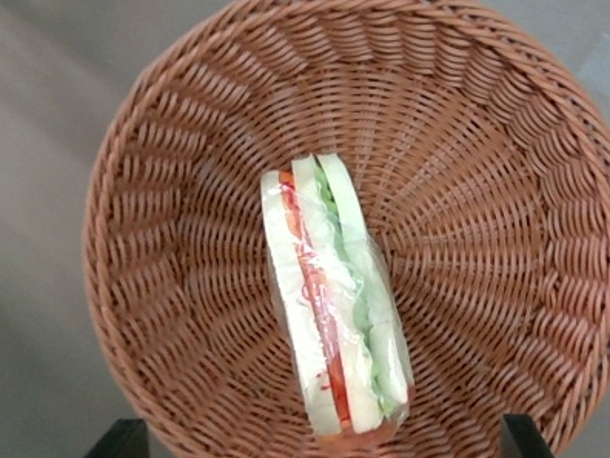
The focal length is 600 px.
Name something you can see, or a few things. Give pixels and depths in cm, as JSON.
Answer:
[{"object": "basket", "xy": [176, 136], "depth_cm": 34.2}, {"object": "sandwich", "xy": [335, 307], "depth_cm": 27.3}]

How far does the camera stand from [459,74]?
0.320 meters

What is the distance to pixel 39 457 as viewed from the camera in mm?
427

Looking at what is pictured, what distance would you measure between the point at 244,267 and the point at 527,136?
0.181 meters

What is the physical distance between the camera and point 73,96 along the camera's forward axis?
384 millimetres

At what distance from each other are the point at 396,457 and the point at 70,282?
0.765ft

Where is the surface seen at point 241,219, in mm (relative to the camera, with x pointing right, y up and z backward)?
(-37, 6, -361)

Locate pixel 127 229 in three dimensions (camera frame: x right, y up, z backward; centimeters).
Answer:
(-9.8, 0.0, -34.5)

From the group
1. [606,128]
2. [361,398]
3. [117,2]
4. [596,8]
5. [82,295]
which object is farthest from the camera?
[82,295]

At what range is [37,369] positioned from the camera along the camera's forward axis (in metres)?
0.417

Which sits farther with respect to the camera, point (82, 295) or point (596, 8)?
point (82, 295)

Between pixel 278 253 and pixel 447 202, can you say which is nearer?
pixel 278 253

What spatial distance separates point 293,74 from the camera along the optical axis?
0.345 meters

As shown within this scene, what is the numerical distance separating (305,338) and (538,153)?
163mm

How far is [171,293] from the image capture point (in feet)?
1.223

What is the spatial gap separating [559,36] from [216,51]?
19.3cm

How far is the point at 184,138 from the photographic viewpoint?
0.348m

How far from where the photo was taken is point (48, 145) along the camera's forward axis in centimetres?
39.2
